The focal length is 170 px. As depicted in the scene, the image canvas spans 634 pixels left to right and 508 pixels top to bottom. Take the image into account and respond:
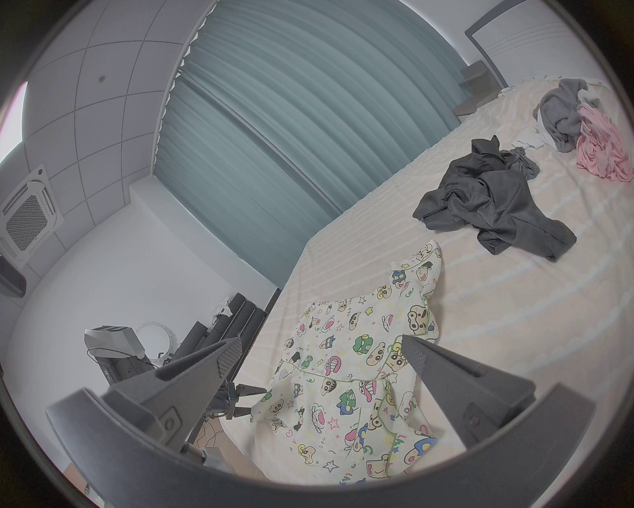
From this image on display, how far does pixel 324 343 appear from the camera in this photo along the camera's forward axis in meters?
0.449

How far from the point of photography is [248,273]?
8.143 ft

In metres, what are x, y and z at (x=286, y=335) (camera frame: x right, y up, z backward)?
(-0.124, -0.328, -0.648)

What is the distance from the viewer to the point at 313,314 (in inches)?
24.26

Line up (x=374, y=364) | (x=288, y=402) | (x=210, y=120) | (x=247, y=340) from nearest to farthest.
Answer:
(x=374, y=364) → (x=288, y=402) → (x=210, y=120) → (x=247, y=340)

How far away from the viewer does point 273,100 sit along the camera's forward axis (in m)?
1.114

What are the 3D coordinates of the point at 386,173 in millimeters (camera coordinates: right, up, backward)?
(580, 679, -1296)

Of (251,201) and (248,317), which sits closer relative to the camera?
(251,201)

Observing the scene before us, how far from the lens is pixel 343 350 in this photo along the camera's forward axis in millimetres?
376

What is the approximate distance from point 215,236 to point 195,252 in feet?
1.293

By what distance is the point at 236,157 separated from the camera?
1519 mm

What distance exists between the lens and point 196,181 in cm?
183.2

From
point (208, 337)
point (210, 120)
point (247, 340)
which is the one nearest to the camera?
point (210, 120)

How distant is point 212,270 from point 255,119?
6.304 ft

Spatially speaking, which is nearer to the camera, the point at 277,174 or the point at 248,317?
the point at 277,174

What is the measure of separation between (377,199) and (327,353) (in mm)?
848

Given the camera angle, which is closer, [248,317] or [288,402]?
[288,402]

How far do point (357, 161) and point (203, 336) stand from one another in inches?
98.13

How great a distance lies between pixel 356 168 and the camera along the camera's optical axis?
1340 millimetres

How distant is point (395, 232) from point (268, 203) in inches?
59.86

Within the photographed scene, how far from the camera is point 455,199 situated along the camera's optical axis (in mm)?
287

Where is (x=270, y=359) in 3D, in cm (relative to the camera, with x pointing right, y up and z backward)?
(-18.4, -41.1, -59.5)

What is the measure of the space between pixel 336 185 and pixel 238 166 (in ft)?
3.465
